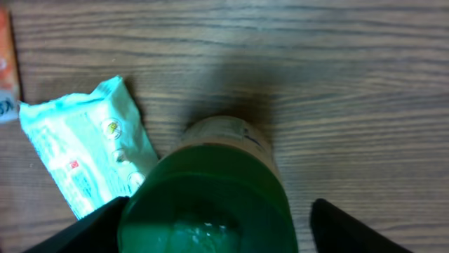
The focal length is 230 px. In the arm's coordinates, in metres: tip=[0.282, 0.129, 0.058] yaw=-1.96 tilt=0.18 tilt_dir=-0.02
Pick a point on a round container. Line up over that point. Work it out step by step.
Round container: pixel (208, 206)
Spot straight below the gripper: (222, 209)
Offset right in the image ≈ -0.003 m
Offset up in the image ≈ 0.015 m
Image right, in the arm's axes = (cos(yaw), sin(yaw)) = (cos(-1.96), sin(-1.96)) = (-0.379, -0.925)
Image up, in the arm's axes = (-sin(yaw), cos(yaw)) = (0.925, -0.379)
Move = offset right * image right + offset up * image up = -0.003 * (-0.379, -0.925) + 0.015 * (0.925, -0.379) = (0.015, -0.003) m
New position = tip + move = (0.282, 0.129) + (0.015, -0.003) = (0.297, 0.126) m
Distance to move = sqrt(0.015^2 + (-0.003)^2) = 0.015 m
Already lined up (within 0.02 m)? 0.015 < 0.02, so yes
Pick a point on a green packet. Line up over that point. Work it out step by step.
Green packet: pixel (83, 128)
Spot straight below the gripper: (222, 209)
Offset right in the image ≈ -0.085 m
Offset up in the image ≈ 0.021 m
Image right, in the arm's axes = (cos(yaw), sin(yaw)) = (cos(-1.96), sin(-1.96)) = (-0.379, -0.925)
Image up, in the arm's axes = (-sin(yaw), cos(yaw)) = (0.925, -0.379)
Move = offset right * image right + offset up * image up = -0.085 * (-0.379, -0.925) + 0.021 * (0.925, -0.379) = (0.052, 0.071) m
New position = tip + move = (0.282, 0.129) + (0.052, 0.071) = (0.334, 0.200) m
Distance to move = sqrt(0.052^2 + 0.071^2) = 0.088 m
Already lined up (within 0.02 m)? 0.088 >= 0.02, so no
